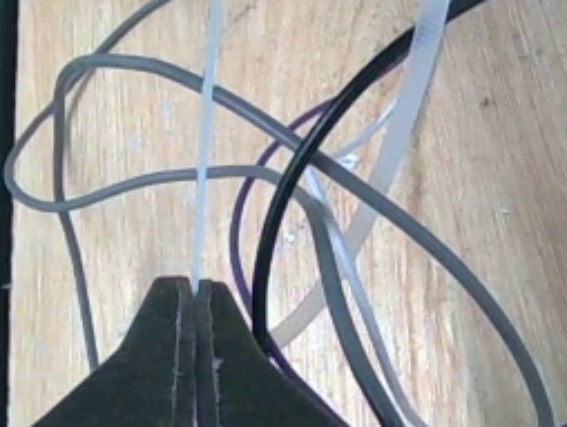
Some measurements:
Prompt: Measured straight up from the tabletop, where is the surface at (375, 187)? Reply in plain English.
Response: It's 0 mm up.

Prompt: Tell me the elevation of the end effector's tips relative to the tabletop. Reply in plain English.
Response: The tips are 79 mm up.

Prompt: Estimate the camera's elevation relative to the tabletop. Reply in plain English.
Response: The camera is at 202 mm.

